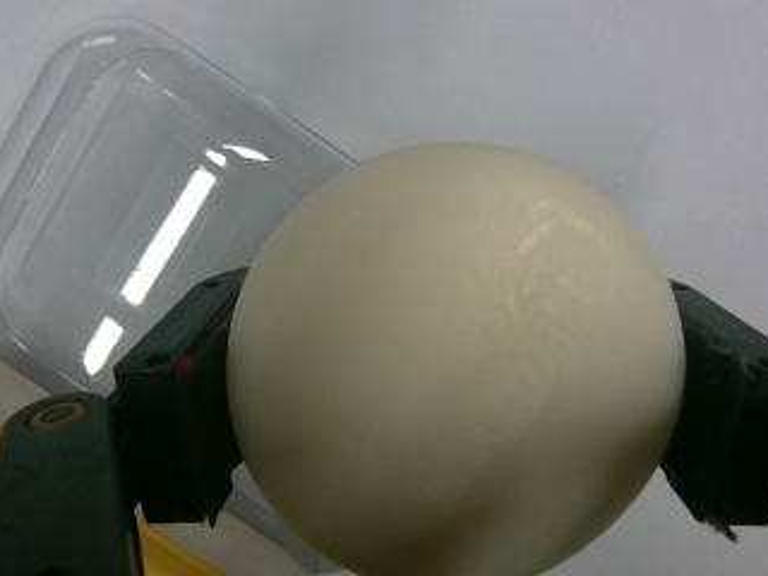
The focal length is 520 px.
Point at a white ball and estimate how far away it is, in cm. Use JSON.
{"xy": [457, 356], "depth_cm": 6.6}
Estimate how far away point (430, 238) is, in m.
0.067
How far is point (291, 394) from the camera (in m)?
0.071
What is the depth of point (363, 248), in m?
0.068
